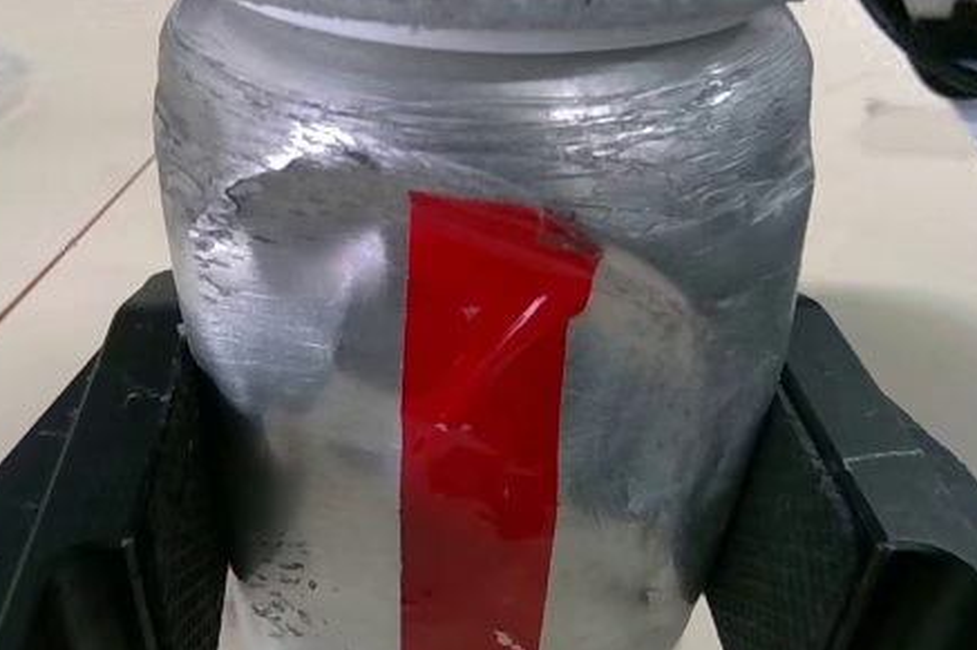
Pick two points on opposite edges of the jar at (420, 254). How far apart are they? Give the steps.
Physical size ≈ 4.6 cm
Edges: (171, 254), (799, 254)
Size in the image = 799 − 171 = 628 px
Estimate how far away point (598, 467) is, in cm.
6.1
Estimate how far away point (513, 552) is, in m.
0.065
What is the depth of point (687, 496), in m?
0.066
